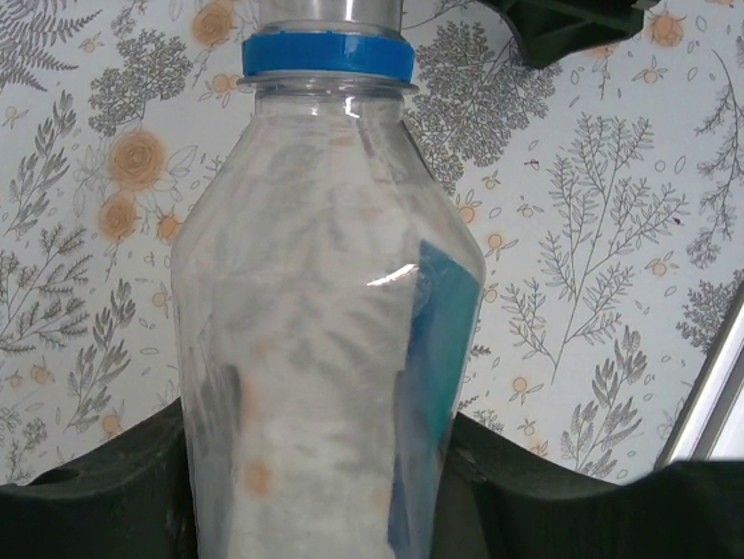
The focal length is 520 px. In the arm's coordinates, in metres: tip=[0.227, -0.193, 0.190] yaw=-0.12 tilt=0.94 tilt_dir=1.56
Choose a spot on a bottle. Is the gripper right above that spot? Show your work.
Bottle: at (324, 326)
Where the gripper would land: (316, 379)
Gap right in the image ≈ 0.013 m
Gap up in the image ≈ 0.012 m
Image right, in the arm's axes = (cos(yaw), sin(yaw)) = (cos(-0.12), sin(-0.12)) = (0.993, -0.120)
Image up, in the arm's axes = (-sin(yaw), cos(yaw)) = (0.120, 0.993)
Move = gap right × image right + gap up × image up = 0.013 × (0.993, -0.120) + 0.012 × (0.120, 0.993) = (0.014, 0.010) m
New position = tip + move = (0.227, -0.193) + (0.014, 0.010) = (0.241, -0.183) m
Length of the move = √(0.014² + 0.010²) = 0.017 m
Lined up (within 0.02 m)? 0.017 < 0.02, so yes
